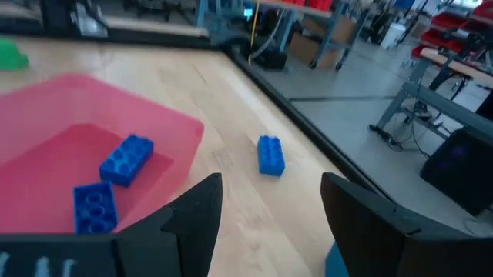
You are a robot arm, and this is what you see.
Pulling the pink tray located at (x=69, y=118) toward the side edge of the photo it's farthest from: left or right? Right
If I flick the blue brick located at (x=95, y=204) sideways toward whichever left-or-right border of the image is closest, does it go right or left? Left
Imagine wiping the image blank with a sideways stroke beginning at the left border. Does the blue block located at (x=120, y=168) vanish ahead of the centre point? Yes
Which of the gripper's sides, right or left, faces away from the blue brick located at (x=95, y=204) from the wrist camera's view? Right
